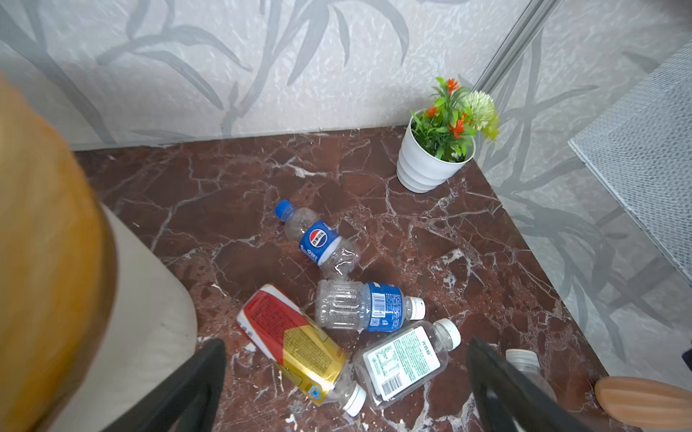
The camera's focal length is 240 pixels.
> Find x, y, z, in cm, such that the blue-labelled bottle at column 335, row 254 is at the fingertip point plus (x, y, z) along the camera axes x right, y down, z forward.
(-1.3, 0.4, 27.0)
